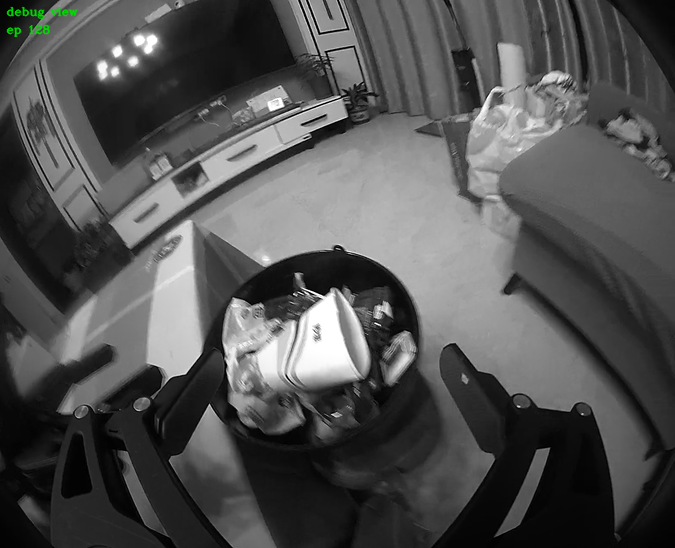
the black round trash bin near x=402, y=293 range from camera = 23.3 cm
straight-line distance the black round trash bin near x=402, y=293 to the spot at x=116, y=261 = 194.1 cm
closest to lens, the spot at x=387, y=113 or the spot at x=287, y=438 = the spot at x=287, y=438
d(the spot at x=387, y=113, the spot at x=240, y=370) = 262.2 cm
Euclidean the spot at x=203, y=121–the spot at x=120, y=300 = 179.1 cm
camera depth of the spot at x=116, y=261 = 134.4 cm
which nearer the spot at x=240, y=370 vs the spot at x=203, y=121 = the spot at x=240, y=370
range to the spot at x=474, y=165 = 69.9 cm
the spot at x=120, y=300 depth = 40.7 cm
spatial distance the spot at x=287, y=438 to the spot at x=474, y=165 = 86.3 cm
